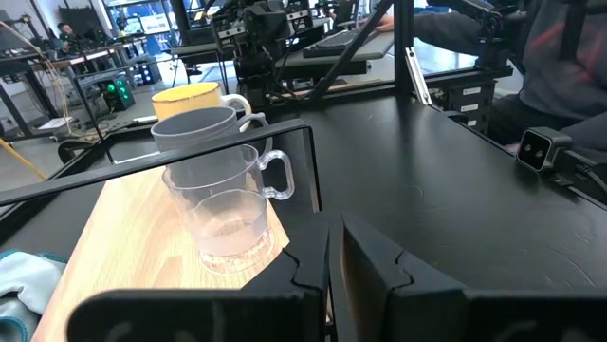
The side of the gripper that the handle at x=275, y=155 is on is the left.
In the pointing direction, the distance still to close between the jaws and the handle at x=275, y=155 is 14 centimeters.
